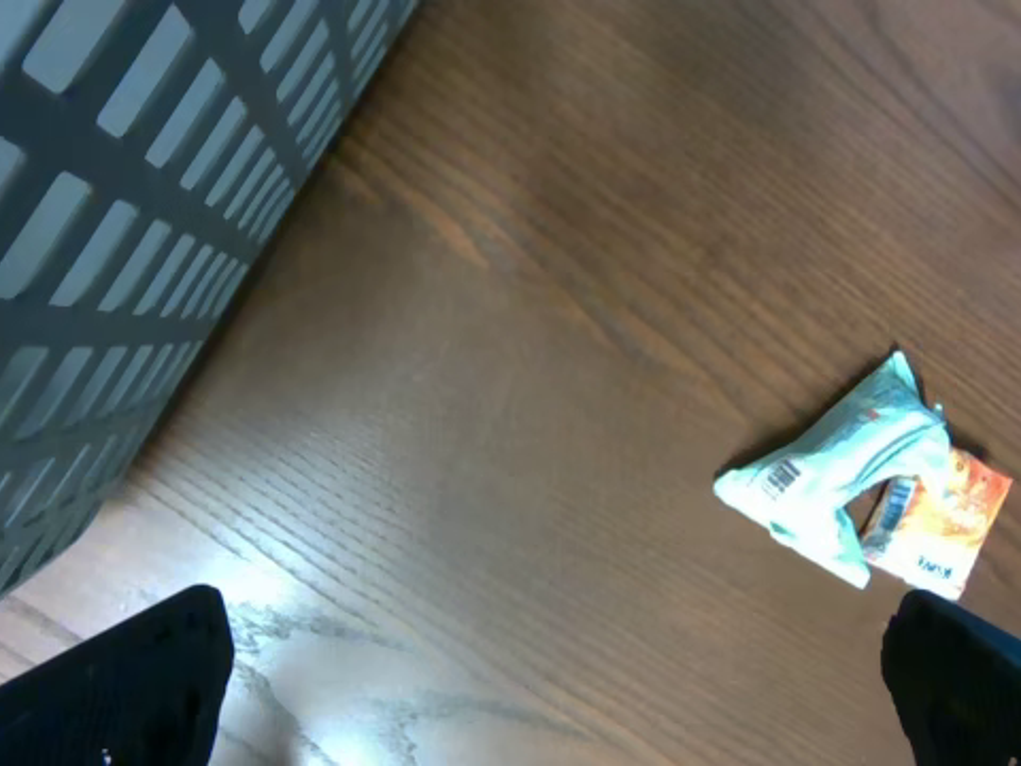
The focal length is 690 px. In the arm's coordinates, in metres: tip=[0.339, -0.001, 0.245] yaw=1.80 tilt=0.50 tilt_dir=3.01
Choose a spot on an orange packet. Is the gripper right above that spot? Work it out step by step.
Orange packet: at (924, 535)
Going straight down, the gripper lands at: (454, 455)
Error right in the picture ≈ 0.244 m
Error up in the picture ≈ -0.042 m
Picture right, in the arm's axes = (cos(yaw), sin(yaw)) = (cos(1.80), sin(1.80)) = (-0.227, 0.974)
Picture up, in the arm's axes = (-sin(yaw), cos(yaw)) = (-0.974, -0.227)
Move = error right * picture right + error up * picture up = 0.244 * (-0.227, 0.974) + (-0.042) * (-0.974, -0.227) = (-0.014, 0.247) m
Goal = tip + move = (0.339, -0.001) + (-0.014, 0.247) = (0.325, 0.246) m
Length of the move = sqrt((-0.014)^2 + 0.247^2) = 0.247 m
Lined up (within 0.02 m)? 0.247 >= 0.02, so no
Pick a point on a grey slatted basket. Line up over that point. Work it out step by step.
Grey slatted basket: at (60, 262)
Going straight down, the gripper lands at: (454, 455)
Error right in the picture ≈ -0.094 m
Error up in the picture ≈ 0.059 m
Picture right, in the arm's axes = (cos(yaw), sin(yaw)) = (cos(1.80), sin(1.80)) = (-0.227, 0.974)
Picture up, in the arm's axes = (-sin(yaw), cos(yaw)) = (-0.974, -0.227)
Move = error right * picture right + error up * picture up = -0.094 * (-0.227, 0.974) + 0.059 * (-0.974, -0.227) = (-0.036, -0.105) m
Goal = tip + move = (0.339, -0.001) + (-0.036, -0.105) = (0.303, -0.106) m
Length of the move = sqrt((-0.036)^2 + (-0.105)^2) = 0.111 m
Lined up already (within 0.02 m)? 0.111 >= 0.02, so no
